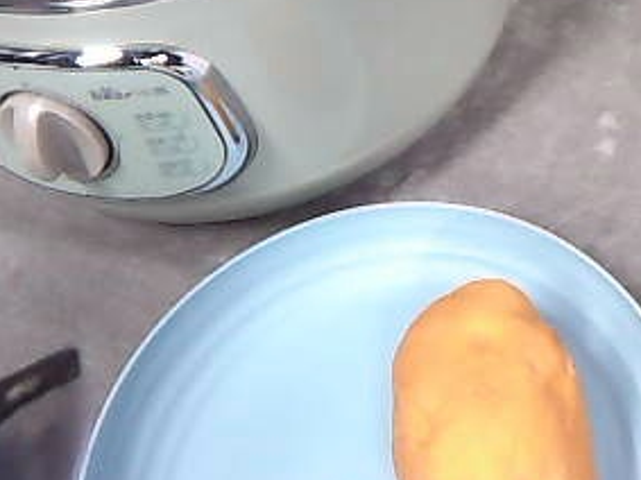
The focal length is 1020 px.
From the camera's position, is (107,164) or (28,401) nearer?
(28,401)

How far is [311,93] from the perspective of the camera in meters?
0.357

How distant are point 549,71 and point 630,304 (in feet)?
0.448

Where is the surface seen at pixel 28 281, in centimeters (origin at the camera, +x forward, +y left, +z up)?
(44.1, 11.9, -1.7)

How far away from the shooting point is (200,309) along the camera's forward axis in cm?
38.7

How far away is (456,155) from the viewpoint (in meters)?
0.422

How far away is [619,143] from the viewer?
40.4 cm

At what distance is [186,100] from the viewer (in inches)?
13.43

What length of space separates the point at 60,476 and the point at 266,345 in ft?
0.860

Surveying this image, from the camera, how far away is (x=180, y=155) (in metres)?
0.361

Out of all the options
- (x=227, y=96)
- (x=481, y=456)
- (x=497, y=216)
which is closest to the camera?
(x=481, y=456)

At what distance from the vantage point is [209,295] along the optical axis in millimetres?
387

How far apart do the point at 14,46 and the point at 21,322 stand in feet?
0.431

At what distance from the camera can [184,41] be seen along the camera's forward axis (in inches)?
13.04

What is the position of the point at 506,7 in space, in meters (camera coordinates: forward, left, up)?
(0.415, -0.077, 0.097)

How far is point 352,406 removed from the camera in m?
0.367

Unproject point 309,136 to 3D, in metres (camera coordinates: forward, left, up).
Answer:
(0.371, 0.004, 0.037)

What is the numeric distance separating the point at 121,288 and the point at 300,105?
0.120m

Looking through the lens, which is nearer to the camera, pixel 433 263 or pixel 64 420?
pixel 64 420

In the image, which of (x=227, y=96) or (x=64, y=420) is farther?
(x=227, y=96)

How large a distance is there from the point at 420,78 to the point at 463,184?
2.16 inches

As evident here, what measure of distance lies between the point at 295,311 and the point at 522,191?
0.102m

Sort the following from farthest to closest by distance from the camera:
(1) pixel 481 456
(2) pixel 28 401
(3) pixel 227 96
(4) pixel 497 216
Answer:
(4) pixel 497 216
(3) pixel 227 96
(1) pixel 481 456
(2) pixel 28 401
